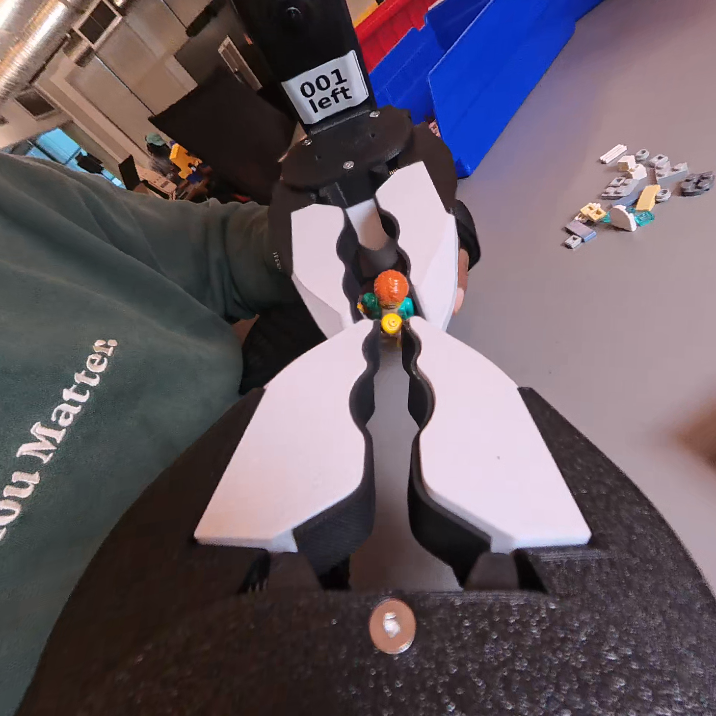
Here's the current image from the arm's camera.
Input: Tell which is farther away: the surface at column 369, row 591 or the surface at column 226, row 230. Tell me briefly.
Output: The surface at column 226, row 230 is more distant.
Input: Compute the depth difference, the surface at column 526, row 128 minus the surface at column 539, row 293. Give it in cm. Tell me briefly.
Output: 14.0 cm, approximately.
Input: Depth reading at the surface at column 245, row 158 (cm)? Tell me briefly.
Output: The depth is 118.7 cm.
